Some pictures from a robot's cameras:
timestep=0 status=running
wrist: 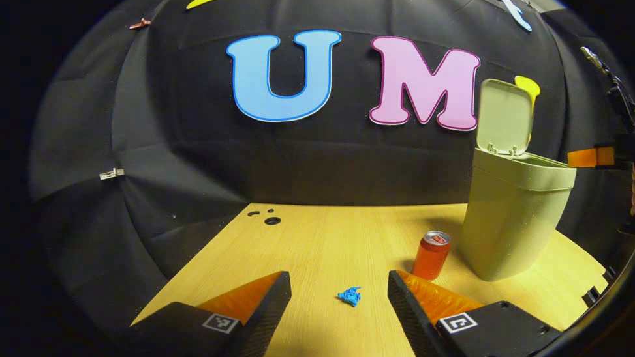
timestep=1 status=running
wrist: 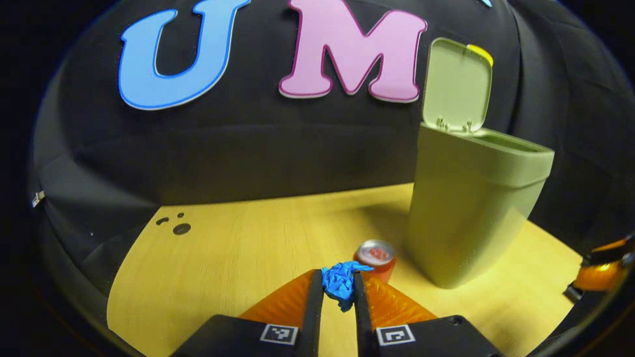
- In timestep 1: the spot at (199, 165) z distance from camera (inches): 18.5
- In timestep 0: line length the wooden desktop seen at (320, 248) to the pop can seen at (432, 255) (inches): 10.8
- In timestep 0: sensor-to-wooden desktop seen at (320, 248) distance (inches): 19.8
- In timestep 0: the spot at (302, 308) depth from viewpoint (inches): 12.0
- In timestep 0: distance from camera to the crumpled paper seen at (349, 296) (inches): 12.6
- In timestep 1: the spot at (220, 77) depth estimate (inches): 14.2
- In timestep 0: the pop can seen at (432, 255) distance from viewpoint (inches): 12.7
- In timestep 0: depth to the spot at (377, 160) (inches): 24.1
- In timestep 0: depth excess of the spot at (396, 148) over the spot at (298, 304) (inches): 10.7
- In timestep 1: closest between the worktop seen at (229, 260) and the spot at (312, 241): worktop seen at (229, 260)
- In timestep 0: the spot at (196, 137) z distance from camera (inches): 24.0
